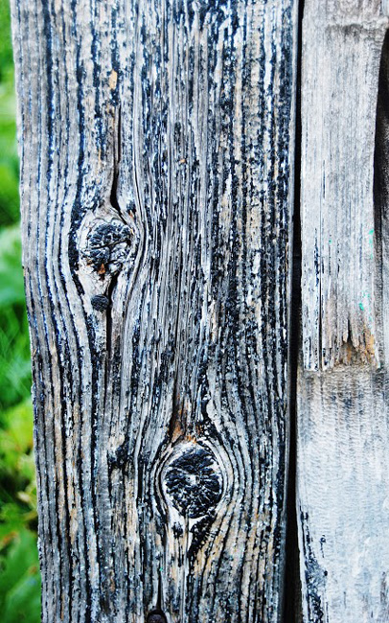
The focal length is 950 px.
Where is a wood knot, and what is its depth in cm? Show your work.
Position in the image: (193, 481)
Edges: (191, 444), (195, 518)
Span in the image = √((195 - 191)² + (518 - 444)²) = 74 px
Real span ≈ 2.9 cm
Depth = focal length × real span / span in the image = 950 × 2.9 / 74 = 37.2 cm
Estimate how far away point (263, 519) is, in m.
0.378
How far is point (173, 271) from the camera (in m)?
0.363
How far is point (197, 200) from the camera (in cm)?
35.7
